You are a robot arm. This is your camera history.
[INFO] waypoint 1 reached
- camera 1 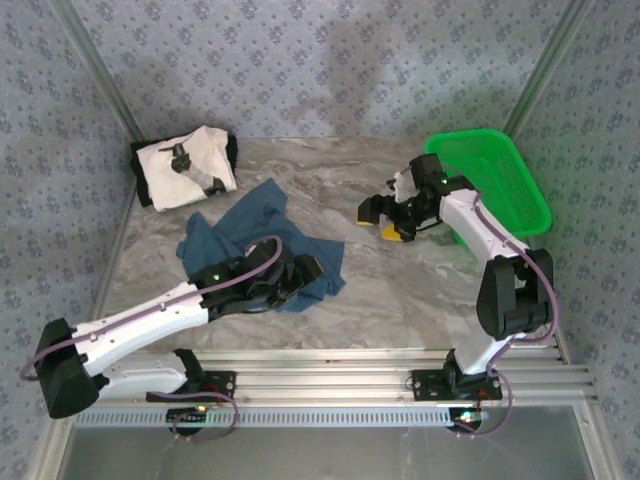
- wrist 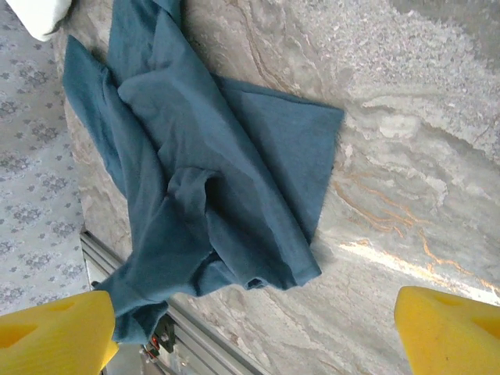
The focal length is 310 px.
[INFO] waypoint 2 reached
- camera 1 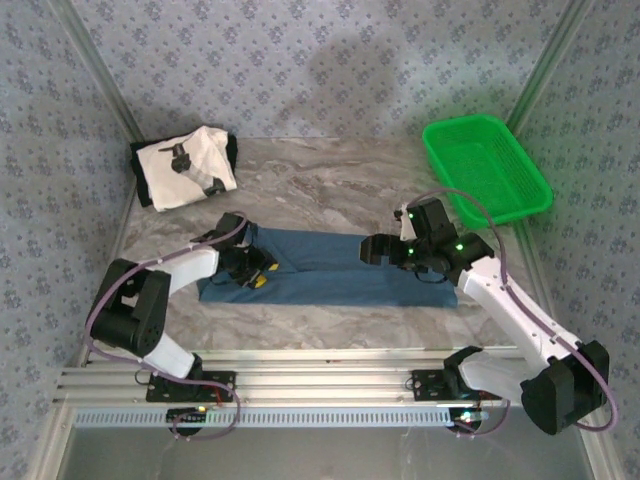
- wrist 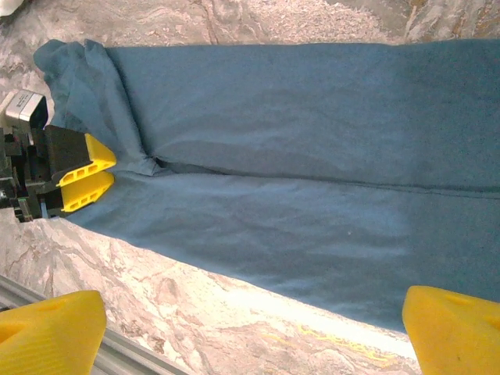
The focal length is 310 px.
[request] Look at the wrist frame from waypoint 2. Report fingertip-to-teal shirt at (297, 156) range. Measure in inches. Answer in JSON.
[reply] {"estimate_in": 7.1}
